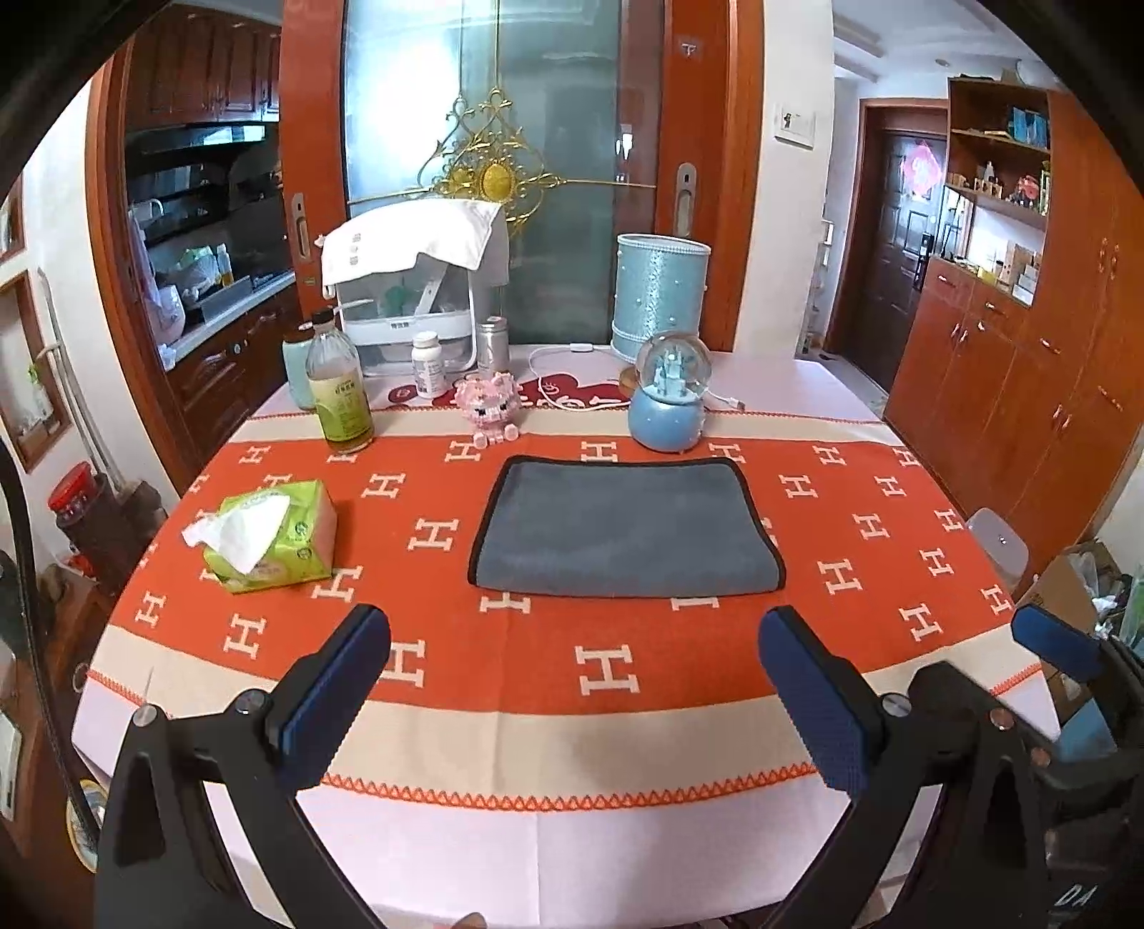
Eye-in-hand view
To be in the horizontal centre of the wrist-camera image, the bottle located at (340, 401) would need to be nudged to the right.
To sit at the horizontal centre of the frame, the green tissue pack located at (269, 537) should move right.
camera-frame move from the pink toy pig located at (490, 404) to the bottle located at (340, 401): 8 in left, 0 in up and 2 in back
